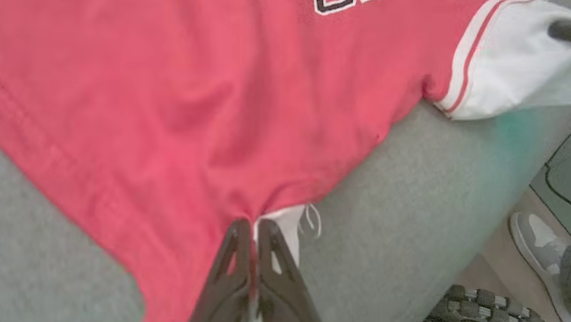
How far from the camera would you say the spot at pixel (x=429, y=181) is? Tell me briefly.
Looks like 23.7 centimetres.
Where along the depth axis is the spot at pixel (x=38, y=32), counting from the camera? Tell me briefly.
Close to 15.2 centimetres.
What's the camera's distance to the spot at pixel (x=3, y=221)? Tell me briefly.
It's 11.7 centimetres away.
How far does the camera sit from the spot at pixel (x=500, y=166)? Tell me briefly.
Its depth is about 27.9 centimetres.
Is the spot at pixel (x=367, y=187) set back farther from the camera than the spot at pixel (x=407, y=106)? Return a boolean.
false
